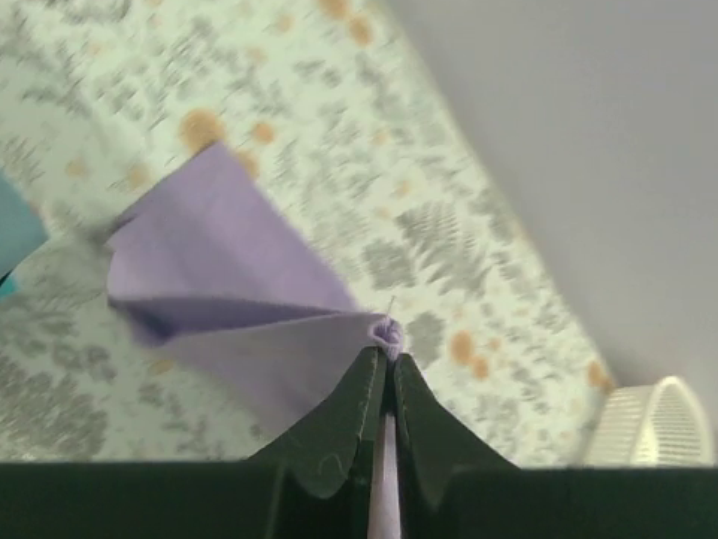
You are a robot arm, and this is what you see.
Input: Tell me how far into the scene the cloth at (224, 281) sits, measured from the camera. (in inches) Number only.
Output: 18.8
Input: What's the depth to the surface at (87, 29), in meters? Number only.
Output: 0.433
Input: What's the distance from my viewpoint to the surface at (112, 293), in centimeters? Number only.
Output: 42.4
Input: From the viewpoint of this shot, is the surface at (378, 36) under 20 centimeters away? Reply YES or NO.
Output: NO.
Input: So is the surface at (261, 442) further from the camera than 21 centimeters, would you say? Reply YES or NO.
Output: YES.
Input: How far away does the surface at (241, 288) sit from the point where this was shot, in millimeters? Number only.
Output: 487
